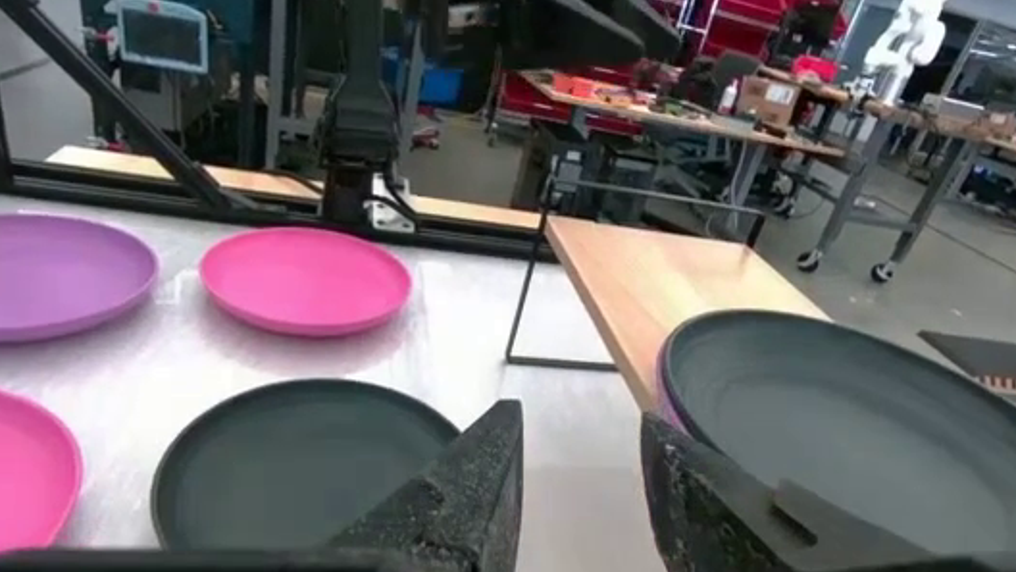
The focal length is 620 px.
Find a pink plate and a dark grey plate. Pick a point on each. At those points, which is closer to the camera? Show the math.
Pink plate: at (306, 282), depth ≈ 60.1 cm
Dark grey plate: at (293, 457), depth ≈ 40.8 cm
Compare the depths: 40.8 < 60.1
Closer: dark grey plate
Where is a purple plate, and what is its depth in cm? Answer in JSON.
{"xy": [6, 280], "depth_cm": 49.6}
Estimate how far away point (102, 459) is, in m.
0.378
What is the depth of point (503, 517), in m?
0.078
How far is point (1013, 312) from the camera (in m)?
3.461
